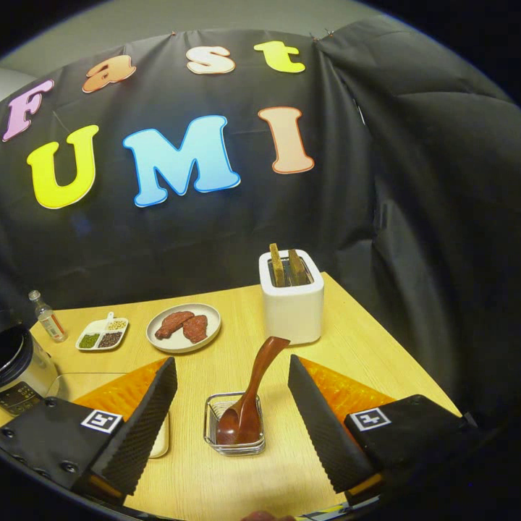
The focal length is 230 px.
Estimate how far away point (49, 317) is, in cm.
55.0
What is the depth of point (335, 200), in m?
0.802
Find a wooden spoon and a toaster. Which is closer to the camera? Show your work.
Wooden spoon: pixel (248, 398), depth ≈ 25.3 cm
Toaster: pixel (291, 304), depth ≈ 42.4 cm
Compare the depths: 25.3 < 42.4
Closer to the camera: wooden spoon
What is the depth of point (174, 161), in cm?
68.3
